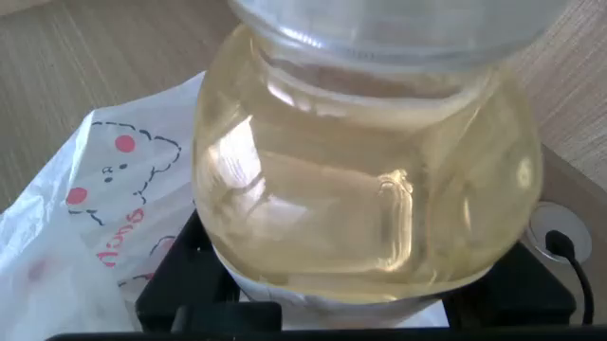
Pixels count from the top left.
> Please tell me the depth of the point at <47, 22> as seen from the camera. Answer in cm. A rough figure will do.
About 40 centimeters.
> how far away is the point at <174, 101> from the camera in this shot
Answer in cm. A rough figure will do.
About 20 centimeters.
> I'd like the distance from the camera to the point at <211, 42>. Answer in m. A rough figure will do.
About 0.39 meters.
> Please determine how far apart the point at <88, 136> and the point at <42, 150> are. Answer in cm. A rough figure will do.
About 19 centimeters.
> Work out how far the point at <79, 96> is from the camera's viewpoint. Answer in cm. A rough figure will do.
About 33 centimeters.
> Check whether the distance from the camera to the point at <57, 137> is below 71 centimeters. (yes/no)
Yes.
